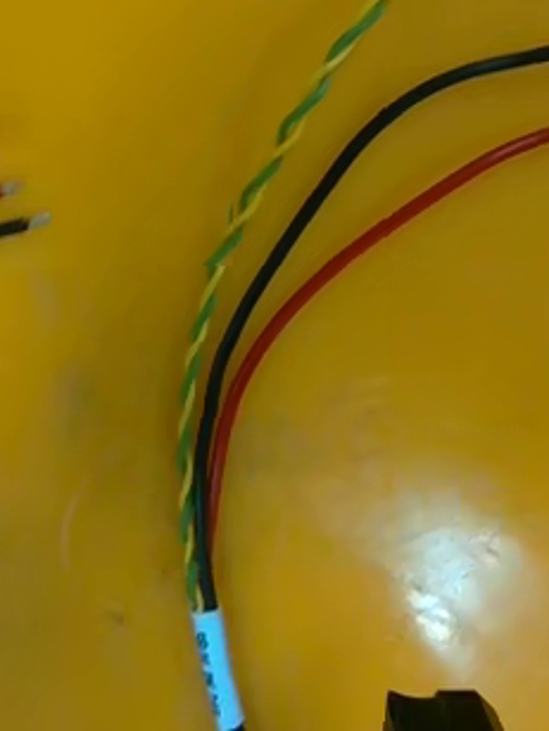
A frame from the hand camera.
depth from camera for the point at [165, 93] 110 mm
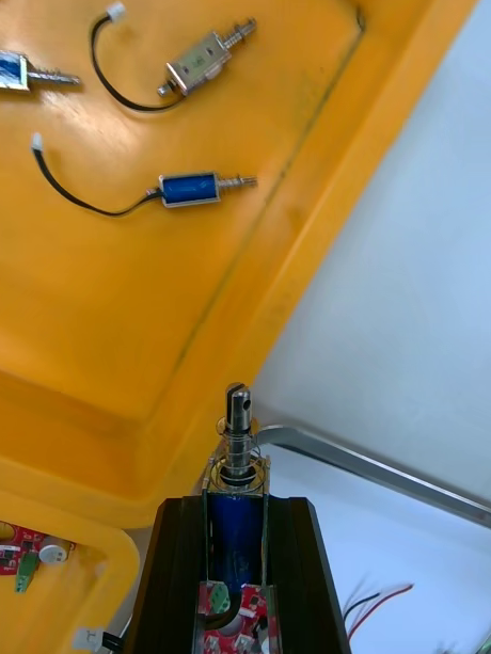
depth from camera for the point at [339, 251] 257 mm
